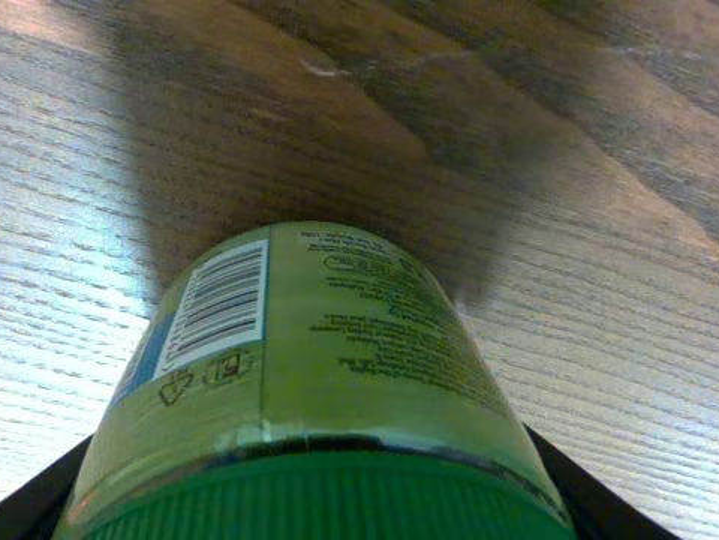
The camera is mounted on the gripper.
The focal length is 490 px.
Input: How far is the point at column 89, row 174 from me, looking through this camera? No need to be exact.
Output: 9 cm or so.
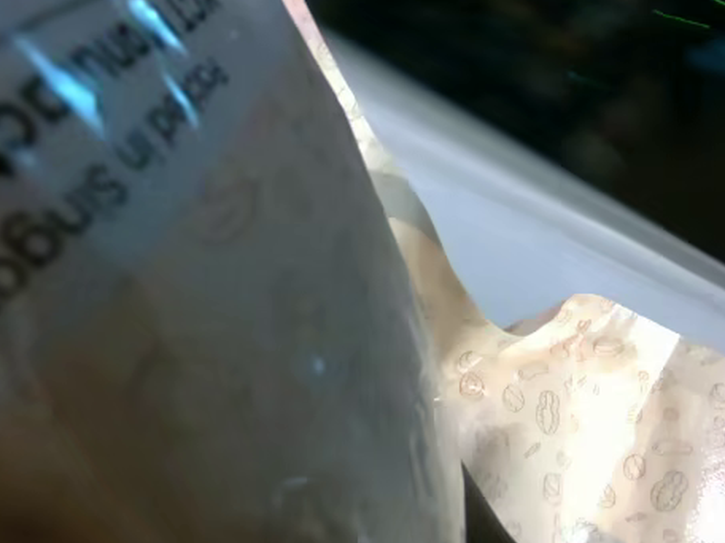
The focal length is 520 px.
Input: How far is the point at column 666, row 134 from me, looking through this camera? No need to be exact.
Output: 43 cm or so.
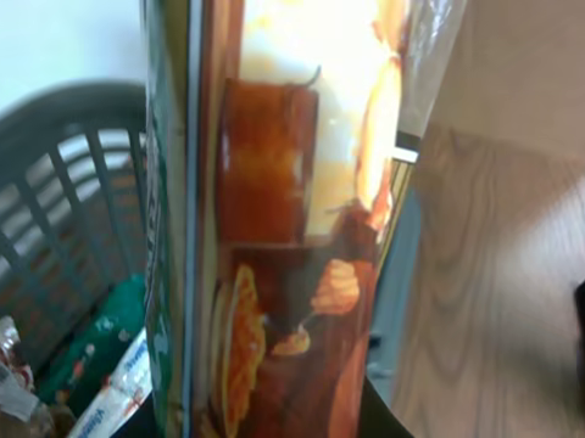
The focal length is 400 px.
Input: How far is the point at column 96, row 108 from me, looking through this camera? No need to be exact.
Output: 32 cm or so.
